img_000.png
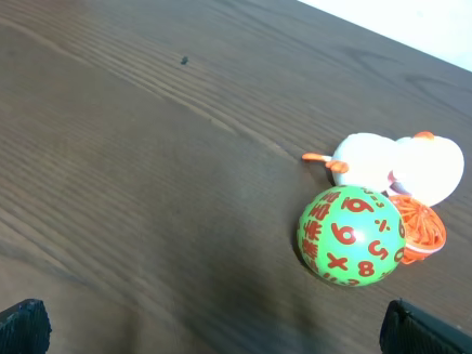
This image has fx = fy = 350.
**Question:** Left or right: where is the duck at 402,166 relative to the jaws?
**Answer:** right

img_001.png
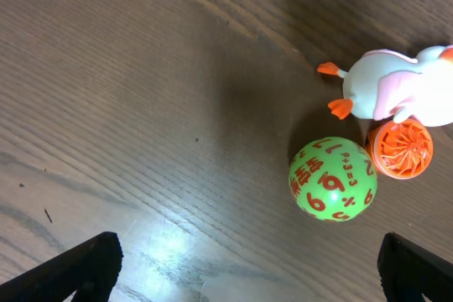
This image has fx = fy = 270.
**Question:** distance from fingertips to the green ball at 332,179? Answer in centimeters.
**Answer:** 11.0

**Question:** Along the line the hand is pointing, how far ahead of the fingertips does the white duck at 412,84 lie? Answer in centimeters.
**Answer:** 13.2

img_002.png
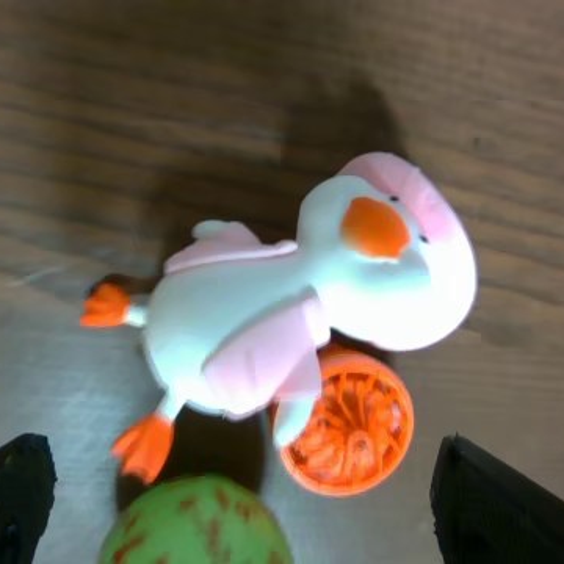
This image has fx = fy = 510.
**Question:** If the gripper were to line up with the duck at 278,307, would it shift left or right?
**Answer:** right

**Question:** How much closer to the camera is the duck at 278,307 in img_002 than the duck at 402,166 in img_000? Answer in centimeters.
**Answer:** 12.5

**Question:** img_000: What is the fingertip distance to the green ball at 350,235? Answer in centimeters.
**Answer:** 13.6

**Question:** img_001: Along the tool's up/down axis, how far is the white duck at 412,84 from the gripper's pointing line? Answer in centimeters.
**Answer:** up: 2.8

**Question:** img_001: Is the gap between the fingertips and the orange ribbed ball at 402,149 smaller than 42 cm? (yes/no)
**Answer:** Yes

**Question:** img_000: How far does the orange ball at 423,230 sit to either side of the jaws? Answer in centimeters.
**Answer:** right: 15.9

